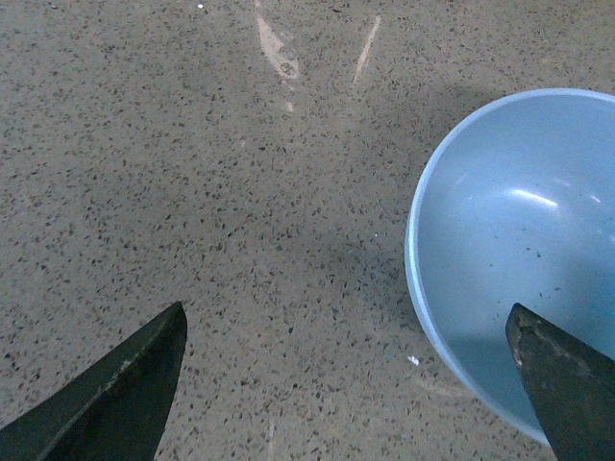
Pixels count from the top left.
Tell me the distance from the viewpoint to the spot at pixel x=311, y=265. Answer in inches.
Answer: 7.3
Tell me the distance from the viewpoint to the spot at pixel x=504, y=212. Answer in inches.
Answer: 7.6
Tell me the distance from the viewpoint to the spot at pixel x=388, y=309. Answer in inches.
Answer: 7.1
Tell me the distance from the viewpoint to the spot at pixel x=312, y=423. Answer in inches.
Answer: 6.6
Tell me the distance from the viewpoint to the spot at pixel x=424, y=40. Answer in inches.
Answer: 8.9
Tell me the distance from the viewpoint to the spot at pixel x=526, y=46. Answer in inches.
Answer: 9.0
